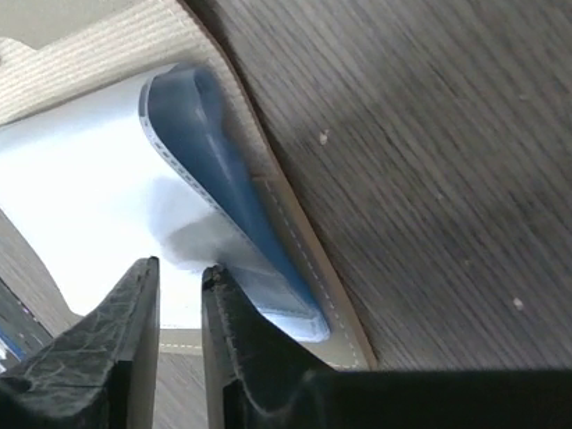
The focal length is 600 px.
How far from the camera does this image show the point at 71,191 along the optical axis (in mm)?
151

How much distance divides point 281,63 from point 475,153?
1.38 inches

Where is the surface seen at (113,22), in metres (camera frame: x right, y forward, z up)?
(-0.035, 0.117, 0.039)

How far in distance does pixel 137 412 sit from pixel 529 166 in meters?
0.069

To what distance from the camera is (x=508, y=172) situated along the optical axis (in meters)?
0.098

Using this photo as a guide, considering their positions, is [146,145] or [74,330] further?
[146,145]

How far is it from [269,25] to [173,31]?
2.0cm

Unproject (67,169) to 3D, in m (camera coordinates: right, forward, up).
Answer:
(-0.055, 0.146, 0.011)

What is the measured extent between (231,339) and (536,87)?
0.184 feet

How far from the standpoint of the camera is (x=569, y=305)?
108mm

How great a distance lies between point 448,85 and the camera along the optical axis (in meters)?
0.093

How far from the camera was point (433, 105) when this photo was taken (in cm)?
9.6

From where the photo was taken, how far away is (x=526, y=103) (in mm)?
89

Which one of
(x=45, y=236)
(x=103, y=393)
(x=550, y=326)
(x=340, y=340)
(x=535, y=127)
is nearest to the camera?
(x=103, y=393)

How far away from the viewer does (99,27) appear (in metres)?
0.120

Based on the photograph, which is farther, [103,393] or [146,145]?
[146,145]

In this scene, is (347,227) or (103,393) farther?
(347,227)

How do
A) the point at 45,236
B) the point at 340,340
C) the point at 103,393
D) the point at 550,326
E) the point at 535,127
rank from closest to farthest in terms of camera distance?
the point at 103,393
the point at 535,127
the point at 550,326
the point at 340,340
the point at 45,236

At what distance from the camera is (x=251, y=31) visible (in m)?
0.105

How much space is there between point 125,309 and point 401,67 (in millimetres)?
61

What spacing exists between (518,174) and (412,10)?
3.0 cm

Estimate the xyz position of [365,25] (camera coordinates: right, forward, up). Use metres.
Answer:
(0.012, 0.093, 0.029)

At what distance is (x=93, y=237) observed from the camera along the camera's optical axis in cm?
16.2
